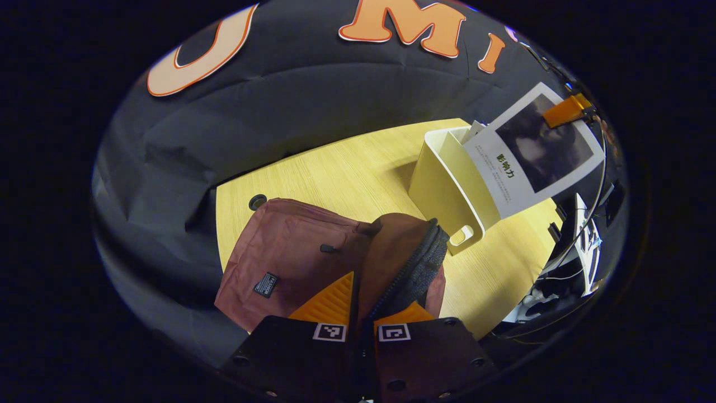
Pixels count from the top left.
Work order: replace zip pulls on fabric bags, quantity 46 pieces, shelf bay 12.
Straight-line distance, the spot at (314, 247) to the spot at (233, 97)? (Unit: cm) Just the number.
38.9

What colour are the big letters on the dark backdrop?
Orange, with pale edges

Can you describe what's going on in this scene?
A gripper with two marker-tagged fingers reaches toward a maroon bag lying on a light wooden table. Behind the bag is a pale bin holding a book or magazine with a dark picture on its cover. A dark backdrop with large letters surrounds the table, and some cables and clutter are visible on the right.

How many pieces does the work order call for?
46 pieces

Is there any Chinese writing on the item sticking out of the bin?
Yes, there is.

